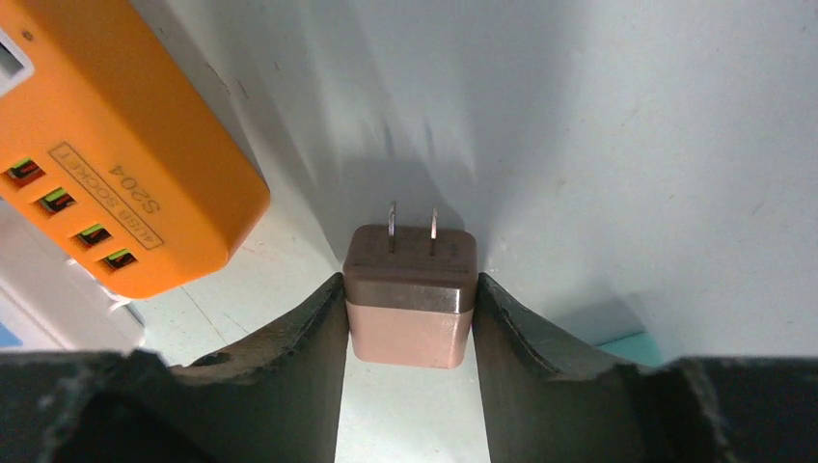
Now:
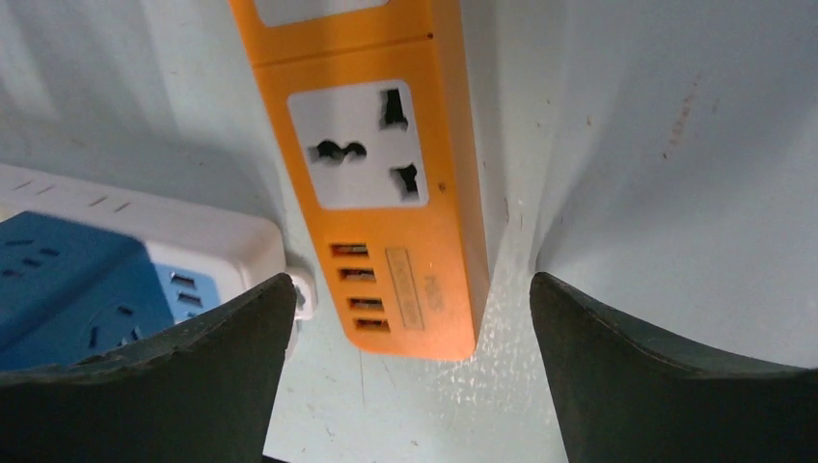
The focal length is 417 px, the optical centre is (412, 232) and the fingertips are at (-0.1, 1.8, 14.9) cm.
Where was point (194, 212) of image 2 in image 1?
out of view
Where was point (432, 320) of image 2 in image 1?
[161, 226]
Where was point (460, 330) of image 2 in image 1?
[195, 224]
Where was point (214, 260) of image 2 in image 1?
out of view
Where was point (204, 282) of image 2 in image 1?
out of view
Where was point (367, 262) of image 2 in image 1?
[47, 178]
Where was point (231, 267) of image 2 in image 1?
out of view
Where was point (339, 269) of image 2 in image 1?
[31, 202]
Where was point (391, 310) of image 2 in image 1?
[115, 230]
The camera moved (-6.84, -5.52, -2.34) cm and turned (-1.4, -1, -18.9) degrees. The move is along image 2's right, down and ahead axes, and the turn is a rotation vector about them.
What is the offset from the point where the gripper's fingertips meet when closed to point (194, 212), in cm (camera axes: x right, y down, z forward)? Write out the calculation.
Match in image 1: out of view, so can't triangulate
Depth by eye ≈ 17.1 cm
Right of the camera = (x − centre x) × depth / focal length = (194 − 412) × 17.1 / 417 = -8.9 cm
Down from the camera = (y − centre y) × depth / focal length = (212 − 232) × 17.1 / 417 = -0.8 cm
Offset = (right, down, depth) − fingertips = (-8.9, -0.8, 17.1) − (-0.1, 1.8, 14.9) = (-8.8, -2.6, 2.2) cm
Is that point where the fingertips would close? no
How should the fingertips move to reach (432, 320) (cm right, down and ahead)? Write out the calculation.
Match in image 1: (161, 226)
Lens distortion: small
With the camera's turn undone = (161, 226) rotated by (1.4, 1, 18.9) degrees = (187, 137)
Parallax in x = 187 − 432 = -245 px
Pixels from centre = 187 − 412 = -225 px
Depth = (focal length × move right − pixels from centre × move ahead) / parallax = (417 × (-6.84) − (-225) × (-2.34)) / (-245) = (-2852.28 − 526.5) / (-245) = -3378.78 / (-245) = 13.8 cm
Right of the camera = (x − centre x) × depth / focal length = (432 − 412) × 13.8 / 417 = 0.7 cm
Down from the camera = (y − centre y) × depth / focal length = (320 − 232) × 13.8 / 417 = 2.9 cm
Offset = (right, down, depth) − fingertips = (0.7, 2.9, 13.8) − (-0.1, 1.8, 14.9) = (0.8, 1.1, -1.1) cm
Is that point where the fingertips would close? yes
